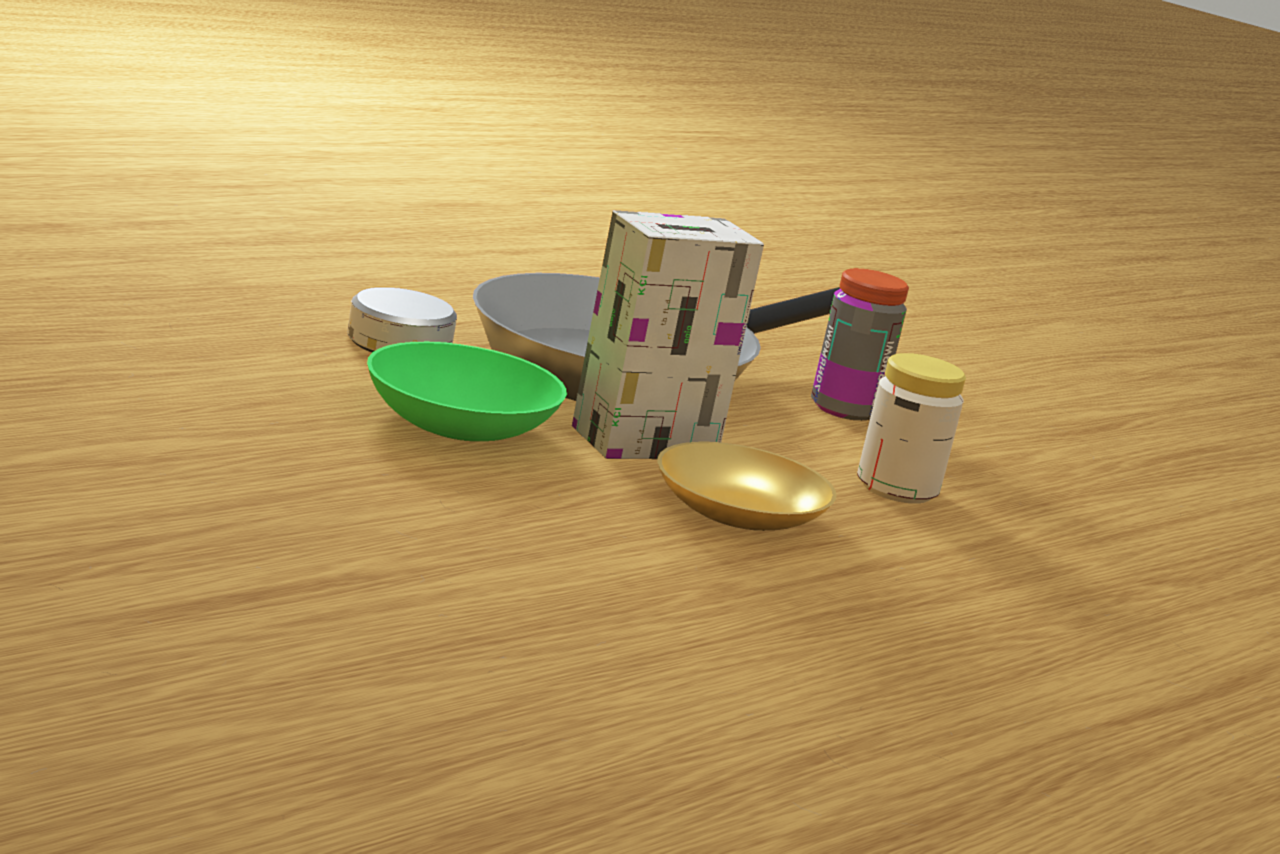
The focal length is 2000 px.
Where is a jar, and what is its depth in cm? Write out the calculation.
Pixel: (912, 428)
Opposite edges: (894, 500), (929, 357)
Apparent size = sqrt((929 - 894)^2 + (500 - 357)^2) = 147 px
Real size: about 11.0 cm
Depth = focal length * real size / apparent size = 2000 * 11.0 / 147 = 149.7 cm
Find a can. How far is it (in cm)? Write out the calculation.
Pixel: (399, 318)
Opposite edges: (349, 320), (456, 320)
Apparent size = 456 - 349 = 107 px
Real size: about 8.4 cm
Depth = focal length * real size / apparent size = 2000 * 8.4 / 107 = 157.0 cm
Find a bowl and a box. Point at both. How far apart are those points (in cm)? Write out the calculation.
Bowl: pixel (745, 485), depth: about 144.6 cm
Box: pixel (665, 333), depth: about 144.1 cm
Difference in the image plane: about 12.4 cm
Depth difference = 144.6 - 144.1 = 0.5 cm
Straight-line distance = sqrt(difference in the image plane^2 + depth difference^2) = sqrt(12.4^2 + 0.5^2) = 12.4 cm
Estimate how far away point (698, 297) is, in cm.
144.2
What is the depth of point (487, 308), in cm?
165.6
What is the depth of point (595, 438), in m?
1.48
